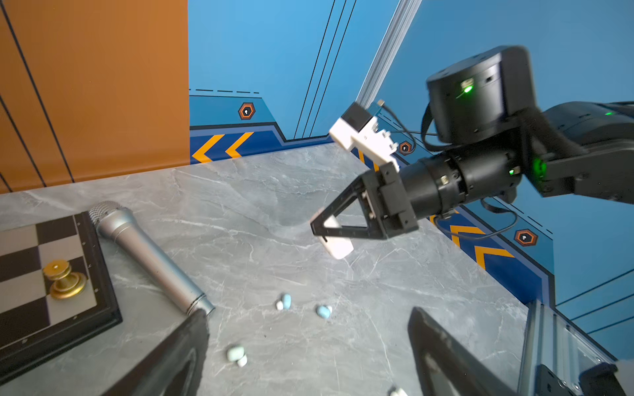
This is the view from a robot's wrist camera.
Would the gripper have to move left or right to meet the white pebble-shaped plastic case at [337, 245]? Right.
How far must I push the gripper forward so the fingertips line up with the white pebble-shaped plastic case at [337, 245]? Approximately 136 mm.
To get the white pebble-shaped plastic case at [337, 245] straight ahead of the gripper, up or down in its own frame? Down.
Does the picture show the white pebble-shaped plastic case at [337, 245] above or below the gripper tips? Above.
